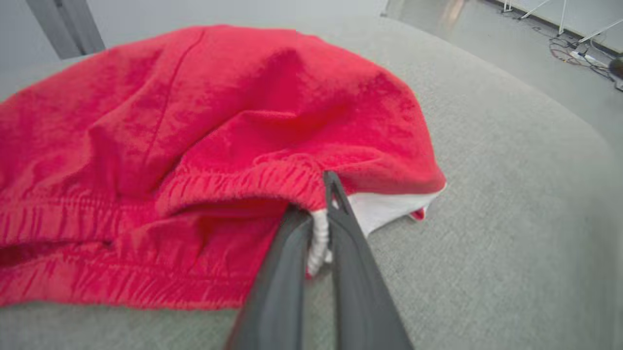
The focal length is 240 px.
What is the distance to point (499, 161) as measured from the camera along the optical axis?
0.192m

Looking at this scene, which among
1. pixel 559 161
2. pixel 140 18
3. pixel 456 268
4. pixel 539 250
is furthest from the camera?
pixel 140 18

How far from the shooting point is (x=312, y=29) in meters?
0.290

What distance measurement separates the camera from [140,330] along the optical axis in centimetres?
8.5

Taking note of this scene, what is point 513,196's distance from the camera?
0.563ft

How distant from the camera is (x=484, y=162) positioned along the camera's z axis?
186 mm

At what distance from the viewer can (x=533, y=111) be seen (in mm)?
267

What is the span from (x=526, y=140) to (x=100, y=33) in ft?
2.242

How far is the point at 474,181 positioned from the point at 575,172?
5.37 inches

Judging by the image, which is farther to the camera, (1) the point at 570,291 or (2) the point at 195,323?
(1) the point at 570,291

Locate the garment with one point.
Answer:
[194,121]

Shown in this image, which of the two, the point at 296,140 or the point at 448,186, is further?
the point at 448,186

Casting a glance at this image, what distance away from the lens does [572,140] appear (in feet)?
0.806

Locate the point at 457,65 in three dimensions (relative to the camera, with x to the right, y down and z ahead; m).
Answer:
(0.190, -0.134, 0.304)

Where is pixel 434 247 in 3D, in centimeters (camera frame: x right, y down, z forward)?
(6.8, 4.4, 13.1)

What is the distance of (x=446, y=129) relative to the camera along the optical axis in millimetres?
201

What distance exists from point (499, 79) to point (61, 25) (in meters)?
0.700
